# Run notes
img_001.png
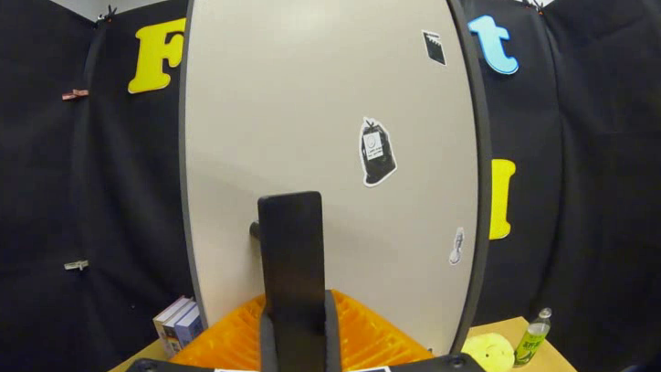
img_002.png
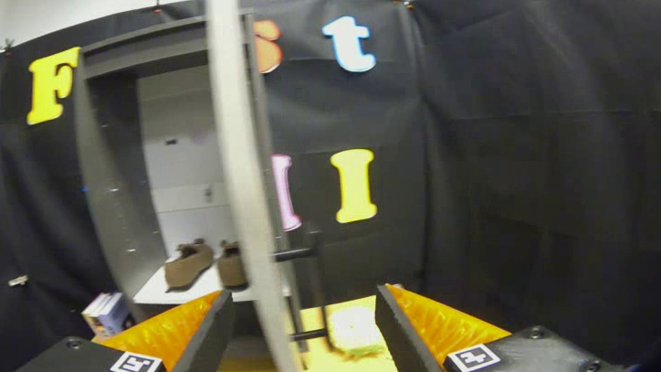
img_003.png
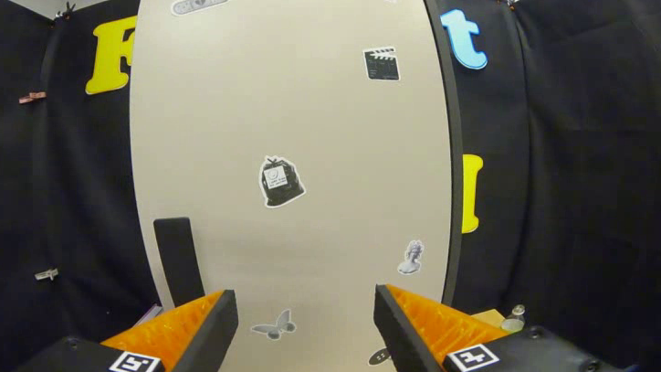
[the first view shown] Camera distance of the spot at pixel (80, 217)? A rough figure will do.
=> 81 centimetres from the camera.
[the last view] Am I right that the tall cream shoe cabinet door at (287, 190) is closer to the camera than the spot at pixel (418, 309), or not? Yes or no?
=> No
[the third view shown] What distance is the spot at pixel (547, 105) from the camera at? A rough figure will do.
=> About 85 centimetres from the camera.
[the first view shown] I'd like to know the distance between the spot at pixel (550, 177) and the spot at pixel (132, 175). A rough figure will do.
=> Roughly 146 centimetres in a straight line.
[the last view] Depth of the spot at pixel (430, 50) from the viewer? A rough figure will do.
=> Around 34 centimetres.
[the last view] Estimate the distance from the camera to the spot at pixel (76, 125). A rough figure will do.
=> I'd say 73 centimetres.
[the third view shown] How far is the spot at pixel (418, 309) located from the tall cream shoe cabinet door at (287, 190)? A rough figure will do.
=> Straight line: 20 centimetres.
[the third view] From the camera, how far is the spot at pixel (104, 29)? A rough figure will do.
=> The spot at pixel (104, 29) sits about 71 centimetres away.
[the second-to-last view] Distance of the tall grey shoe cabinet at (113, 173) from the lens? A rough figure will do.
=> I'd estimate 54 centimetres.
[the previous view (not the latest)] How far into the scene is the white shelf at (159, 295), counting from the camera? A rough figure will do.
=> It's roughly 55 centimetres from the lens.
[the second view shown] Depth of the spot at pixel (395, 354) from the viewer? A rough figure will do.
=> Approximately 11 centimetres.
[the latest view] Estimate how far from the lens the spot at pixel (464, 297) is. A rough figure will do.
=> Roughly 106 centimetres.
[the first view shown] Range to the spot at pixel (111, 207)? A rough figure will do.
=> Estimated at 85 centimetres.
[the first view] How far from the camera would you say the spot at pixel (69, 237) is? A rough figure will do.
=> About 76 centimetres from the camera.
